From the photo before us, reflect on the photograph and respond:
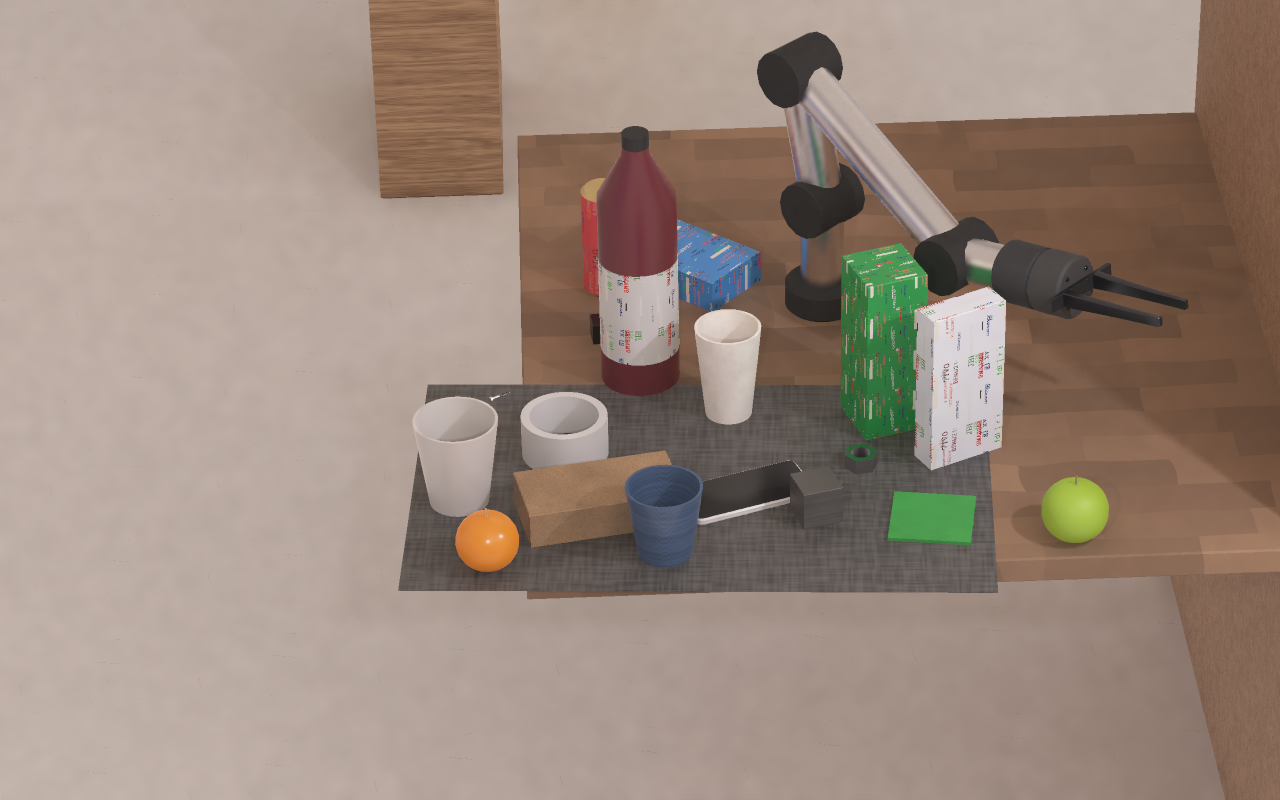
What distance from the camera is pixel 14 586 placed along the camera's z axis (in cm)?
558.2

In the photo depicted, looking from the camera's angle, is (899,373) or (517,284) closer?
(899,373)

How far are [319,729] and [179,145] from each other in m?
1.559

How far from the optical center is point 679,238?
15.980 ft

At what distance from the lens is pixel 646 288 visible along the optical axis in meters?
4.584

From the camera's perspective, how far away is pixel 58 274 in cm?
626.3

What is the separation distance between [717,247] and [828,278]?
155 millimetres

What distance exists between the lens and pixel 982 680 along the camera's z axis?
5362 millimetres

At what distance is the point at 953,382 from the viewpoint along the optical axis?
4.474m

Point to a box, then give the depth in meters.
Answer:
(880, 338), 4.507 meters

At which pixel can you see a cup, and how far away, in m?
(664,513), 4.327 m

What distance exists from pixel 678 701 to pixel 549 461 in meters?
0.890

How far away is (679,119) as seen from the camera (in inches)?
260.92

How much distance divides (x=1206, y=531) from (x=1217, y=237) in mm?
614

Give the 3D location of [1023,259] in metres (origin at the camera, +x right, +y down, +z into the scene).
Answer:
(0.412, -0.151, 4.486)

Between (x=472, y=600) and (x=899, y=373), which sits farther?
(x=472, y=600)

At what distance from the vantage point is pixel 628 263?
179.82 inches

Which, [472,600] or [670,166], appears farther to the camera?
[472,600]

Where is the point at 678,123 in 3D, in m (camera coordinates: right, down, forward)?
(0.061, -0.438, 6.616)
